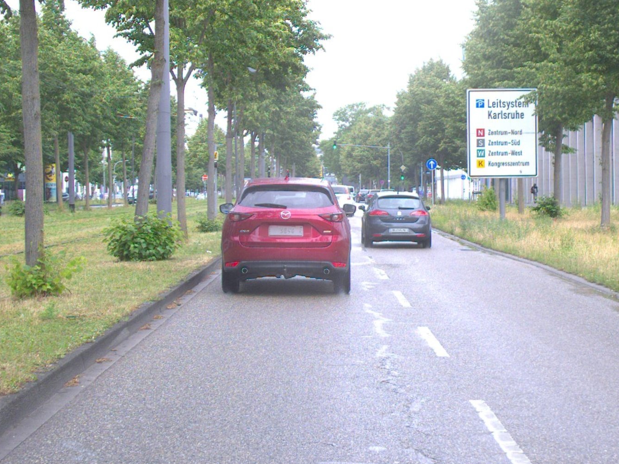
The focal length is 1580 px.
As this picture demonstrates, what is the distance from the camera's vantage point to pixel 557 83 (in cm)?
4658

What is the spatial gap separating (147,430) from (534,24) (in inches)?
1928

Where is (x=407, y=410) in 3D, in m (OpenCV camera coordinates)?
(0.68, 1.22, 10.92)

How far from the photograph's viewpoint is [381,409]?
11.0m

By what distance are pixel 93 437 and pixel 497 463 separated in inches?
97.5

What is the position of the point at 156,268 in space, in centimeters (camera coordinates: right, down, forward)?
(-237, 57, 2449)

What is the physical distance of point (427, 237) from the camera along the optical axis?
40.2m

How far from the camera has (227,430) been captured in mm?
9826

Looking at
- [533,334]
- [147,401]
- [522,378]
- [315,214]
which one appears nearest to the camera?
[147,401]

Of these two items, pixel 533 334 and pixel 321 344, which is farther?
pixel 533 334

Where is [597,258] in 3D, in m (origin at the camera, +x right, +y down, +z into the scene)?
(5.17, 0.48, 28.36)

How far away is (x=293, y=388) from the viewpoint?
11919 mm

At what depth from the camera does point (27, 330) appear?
47.4 feet

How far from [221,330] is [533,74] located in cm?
4105

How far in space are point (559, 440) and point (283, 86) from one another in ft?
188

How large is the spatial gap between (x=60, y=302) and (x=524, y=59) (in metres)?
42.6

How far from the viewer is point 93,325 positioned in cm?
1483

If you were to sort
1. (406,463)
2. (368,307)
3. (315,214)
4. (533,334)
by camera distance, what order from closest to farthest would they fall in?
(406,463)
(533,334)
(368,307)
(315,214)

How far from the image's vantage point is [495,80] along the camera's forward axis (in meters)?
66.7

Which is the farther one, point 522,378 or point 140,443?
point 522,378

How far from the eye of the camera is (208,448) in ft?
30.1

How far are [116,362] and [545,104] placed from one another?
41578mm

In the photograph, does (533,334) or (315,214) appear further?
(315,214)
